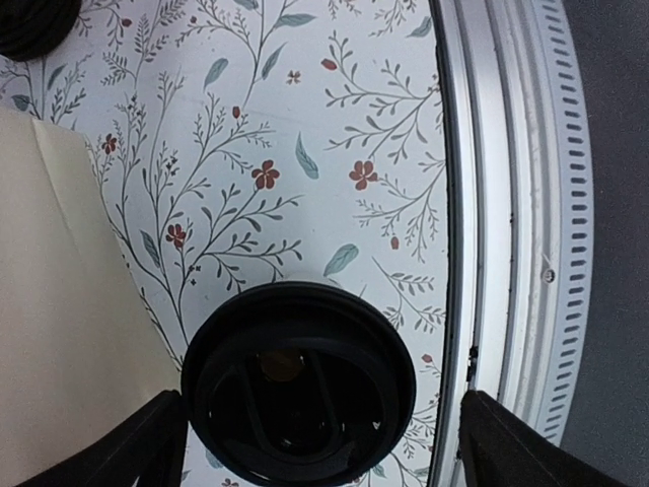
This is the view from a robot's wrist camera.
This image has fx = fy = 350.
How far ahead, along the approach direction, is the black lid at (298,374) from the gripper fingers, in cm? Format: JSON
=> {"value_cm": 1.5}
